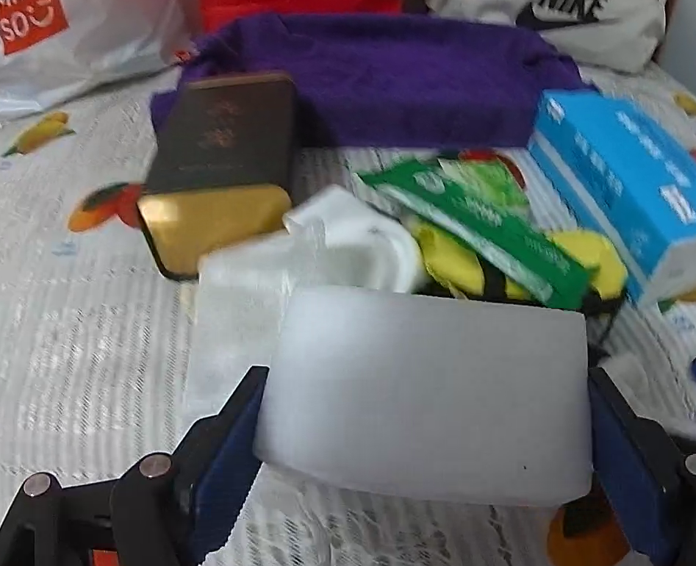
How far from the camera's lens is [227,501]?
8.3 centimetres

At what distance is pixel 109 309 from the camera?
9.12 inches

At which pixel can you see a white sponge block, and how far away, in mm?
[428,391], 100 mm

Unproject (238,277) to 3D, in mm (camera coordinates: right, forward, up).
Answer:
(-47, 191, 2)

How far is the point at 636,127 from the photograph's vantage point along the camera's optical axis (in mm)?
248

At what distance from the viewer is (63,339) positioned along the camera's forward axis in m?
0.218

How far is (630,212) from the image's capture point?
0.215m

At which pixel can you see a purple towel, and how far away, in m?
(391, 75), 0.394 m

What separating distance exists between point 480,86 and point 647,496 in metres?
0.402

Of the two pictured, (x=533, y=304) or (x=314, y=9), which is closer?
(x=533, y=304)

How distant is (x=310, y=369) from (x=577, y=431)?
65 millimetres

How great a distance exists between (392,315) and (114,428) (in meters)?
0.158

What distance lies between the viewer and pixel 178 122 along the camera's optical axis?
0.236 metres

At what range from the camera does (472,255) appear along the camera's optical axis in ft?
0.650

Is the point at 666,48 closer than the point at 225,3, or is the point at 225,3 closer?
the point at 225,3

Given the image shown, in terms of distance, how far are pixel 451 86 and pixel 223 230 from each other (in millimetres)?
274

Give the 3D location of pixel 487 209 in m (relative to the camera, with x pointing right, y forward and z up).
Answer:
(0.075, 0.233, 0.040)

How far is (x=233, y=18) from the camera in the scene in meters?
0.426

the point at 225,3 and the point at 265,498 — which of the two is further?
the point at 225,3
